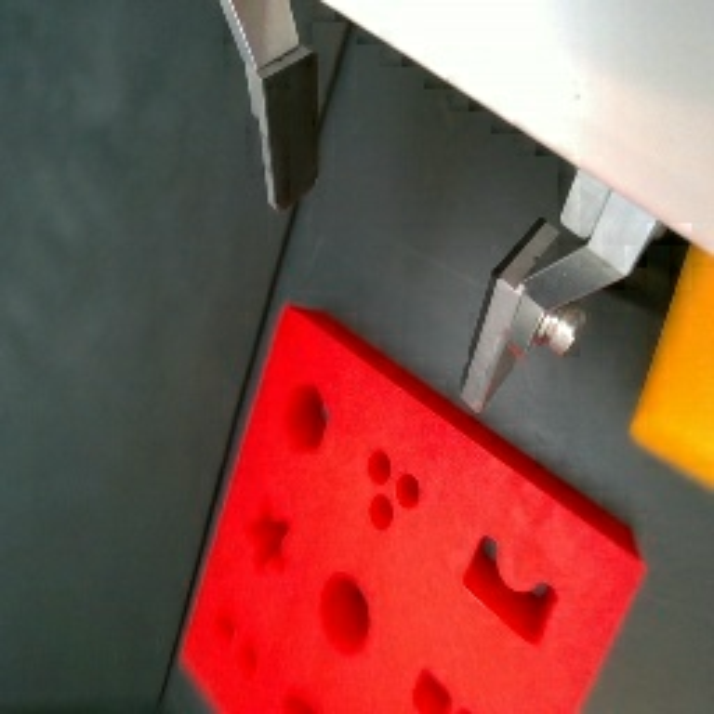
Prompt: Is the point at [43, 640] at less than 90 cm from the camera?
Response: Yes.

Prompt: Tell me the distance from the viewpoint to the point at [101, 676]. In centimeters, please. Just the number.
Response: 39.3

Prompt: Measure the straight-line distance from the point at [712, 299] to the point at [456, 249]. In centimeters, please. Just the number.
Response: 14.7

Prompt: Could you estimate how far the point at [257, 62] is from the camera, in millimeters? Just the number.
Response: 143

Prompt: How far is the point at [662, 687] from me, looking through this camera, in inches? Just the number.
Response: 9.4

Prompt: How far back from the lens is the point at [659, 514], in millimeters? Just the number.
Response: 239

